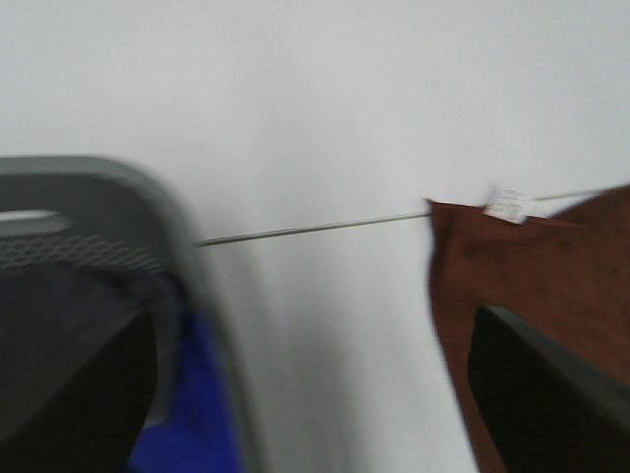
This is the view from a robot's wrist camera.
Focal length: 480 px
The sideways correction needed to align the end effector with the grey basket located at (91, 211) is 0.10 m left.
